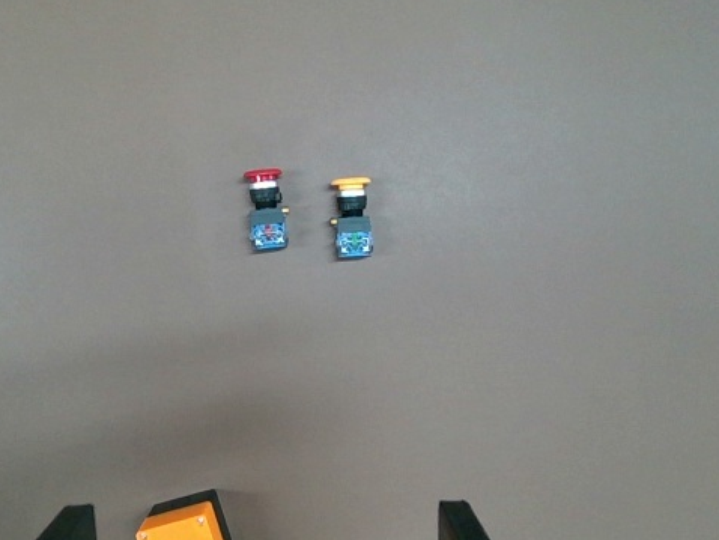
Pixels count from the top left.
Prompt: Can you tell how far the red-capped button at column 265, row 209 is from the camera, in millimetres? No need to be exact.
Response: 561 mm

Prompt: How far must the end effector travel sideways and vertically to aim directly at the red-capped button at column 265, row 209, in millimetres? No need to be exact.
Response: 24 mm to the left, 101 mm up

